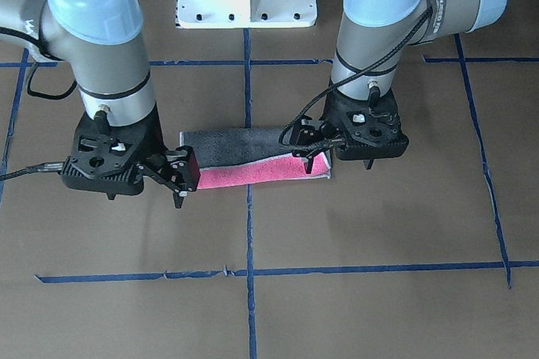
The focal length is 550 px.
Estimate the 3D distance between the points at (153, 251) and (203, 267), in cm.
8.4
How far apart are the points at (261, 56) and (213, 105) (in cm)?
13.9
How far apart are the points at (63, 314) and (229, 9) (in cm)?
61.0
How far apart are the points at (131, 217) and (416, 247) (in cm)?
45.3
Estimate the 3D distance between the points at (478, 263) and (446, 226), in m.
0.077
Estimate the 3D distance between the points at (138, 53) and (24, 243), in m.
0.450
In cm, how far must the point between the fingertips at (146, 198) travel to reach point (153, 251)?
12.6
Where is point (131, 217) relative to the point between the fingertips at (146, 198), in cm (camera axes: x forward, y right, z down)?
11.7, -5.4, 2.8
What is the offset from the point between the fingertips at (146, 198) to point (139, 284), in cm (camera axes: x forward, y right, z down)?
7.0, -2.9, 12.7
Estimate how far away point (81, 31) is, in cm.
48.8
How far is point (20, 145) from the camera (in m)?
0.904
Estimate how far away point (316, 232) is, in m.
0.865
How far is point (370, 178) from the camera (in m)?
0.913
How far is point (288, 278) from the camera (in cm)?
83.1
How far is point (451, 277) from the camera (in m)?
0.844
